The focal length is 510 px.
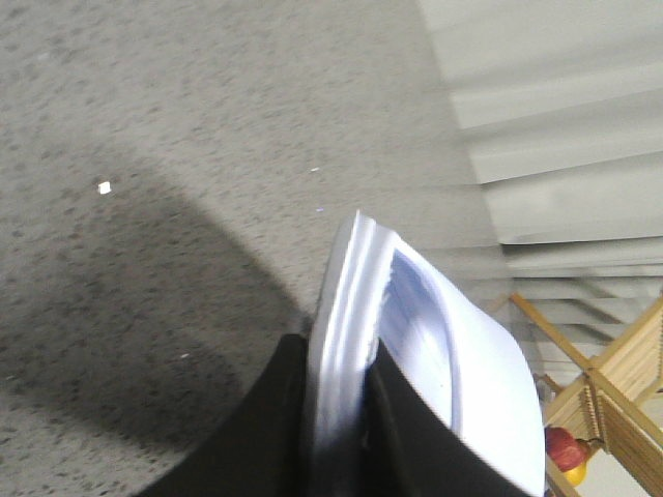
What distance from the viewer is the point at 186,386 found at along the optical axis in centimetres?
23.1

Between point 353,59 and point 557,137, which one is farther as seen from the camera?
point 557,137

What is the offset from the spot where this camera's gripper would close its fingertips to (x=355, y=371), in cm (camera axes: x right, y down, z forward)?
(0.5, -0.6, -2.1)

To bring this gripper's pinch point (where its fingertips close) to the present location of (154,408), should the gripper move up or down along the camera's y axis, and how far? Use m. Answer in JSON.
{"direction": "down", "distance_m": 0.042}

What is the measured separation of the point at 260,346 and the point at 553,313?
1023mm

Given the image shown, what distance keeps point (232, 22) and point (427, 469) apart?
0.259m

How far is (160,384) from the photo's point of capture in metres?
0.218

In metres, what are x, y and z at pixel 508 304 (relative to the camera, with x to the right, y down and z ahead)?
(0.332, 0.145, 0.968)

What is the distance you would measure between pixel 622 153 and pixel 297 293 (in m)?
0.582

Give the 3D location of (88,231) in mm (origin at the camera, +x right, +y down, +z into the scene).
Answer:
(-90, 1, 191)

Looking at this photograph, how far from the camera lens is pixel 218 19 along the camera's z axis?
26.4 cm

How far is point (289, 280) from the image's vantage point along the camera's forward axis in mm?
309

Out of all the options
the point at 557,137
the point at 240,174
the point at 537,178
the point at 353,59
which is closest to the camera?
the point at 240,174

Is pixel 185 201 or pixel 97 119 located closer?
pixel 97 119

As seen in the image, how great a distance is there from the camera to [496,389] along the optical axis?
0.145 metres

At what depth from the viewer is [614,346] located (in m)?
0.858

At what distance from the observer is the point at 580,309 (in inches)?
43.52

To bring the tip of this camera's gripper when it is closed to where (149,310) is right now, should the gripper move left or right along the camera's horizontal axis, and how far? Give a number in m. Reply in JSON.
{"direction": "left", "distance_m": 0.076}

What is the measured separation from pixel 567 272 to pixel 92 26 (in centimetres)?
100.7

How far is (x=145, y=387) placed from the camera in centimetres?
21.1

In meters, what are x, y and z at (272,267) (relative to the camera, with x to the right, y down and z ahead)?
(-0.034, 0.023, 0.295)

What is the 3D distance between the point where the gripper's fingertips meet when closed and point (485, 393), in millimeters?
49

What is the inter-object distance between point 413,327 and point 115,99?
146mm

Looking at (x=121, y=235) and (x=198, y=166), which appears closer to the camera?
(x=121, y=235)

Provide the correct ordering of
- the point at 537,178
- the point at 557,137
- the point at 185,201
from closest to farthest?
the point at 185,201 → the point at 557,137 → the point at 537,178

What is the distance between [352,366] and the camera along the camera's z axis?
0.095m
